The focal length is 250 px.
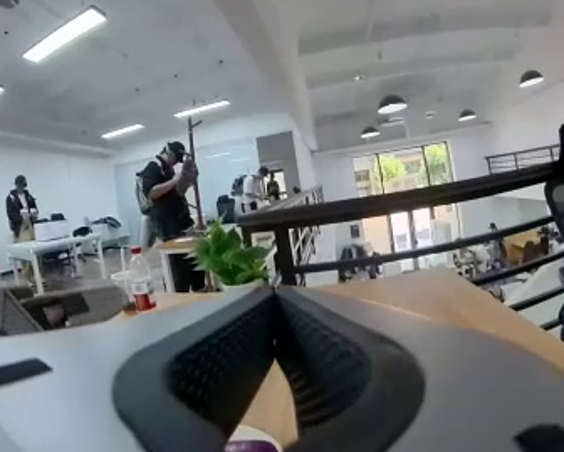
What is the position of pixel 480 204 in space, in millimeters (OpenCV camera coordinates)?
(5202, -328, 5742)

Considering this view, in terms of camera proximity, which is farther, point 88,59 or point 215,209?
point 215,209

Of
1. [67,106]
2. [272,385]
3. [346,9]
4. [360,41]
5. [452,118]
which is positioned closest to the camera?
[272,385]

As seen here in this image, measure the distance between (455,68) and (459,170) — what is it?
8.779 ft

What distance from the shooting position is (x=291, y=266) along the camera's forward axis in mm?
971

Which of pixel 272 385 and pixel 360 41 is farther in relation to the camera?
pixel 360 41

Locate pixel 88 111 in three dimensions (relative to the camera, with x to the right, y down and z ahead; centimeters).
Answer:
(-476.6, -254.0, 480.0)

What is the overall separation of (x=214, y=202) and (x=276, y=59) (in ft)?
14.560

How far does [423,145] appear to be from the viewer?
5.874 m

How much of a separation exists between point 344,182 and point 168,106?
4740 millimetres

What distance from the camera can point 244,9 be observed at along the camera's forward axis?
1040 mm

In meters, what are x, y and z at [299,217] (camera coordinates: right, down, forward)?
(0.065, -0.029, 0.935)

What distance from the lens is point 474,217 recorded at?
232.71 inches

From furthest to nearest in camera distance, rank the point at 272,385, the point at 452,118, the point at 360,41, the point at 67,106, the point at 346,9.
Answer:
the point at 452,118 → the point at 67,106 → the point at 360,41 → the point at 346,9 → the point at 272,385

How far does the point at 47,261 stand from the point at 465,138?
9961 mm

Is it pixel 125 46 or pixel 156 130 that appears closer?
pixel 125 46

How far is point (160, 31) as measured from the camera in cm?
272.3

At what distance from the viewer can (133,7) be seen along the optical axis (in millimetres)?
2112

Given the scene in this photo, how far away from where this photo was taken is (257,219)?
0.978 metres

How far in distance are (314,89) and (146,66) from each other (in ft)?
11.472

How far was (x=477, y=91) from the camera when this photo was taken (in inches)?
190.18

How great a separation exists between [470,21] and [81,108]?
840.9cm

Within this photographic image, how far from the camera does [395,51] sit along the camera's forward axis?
12.419 ft
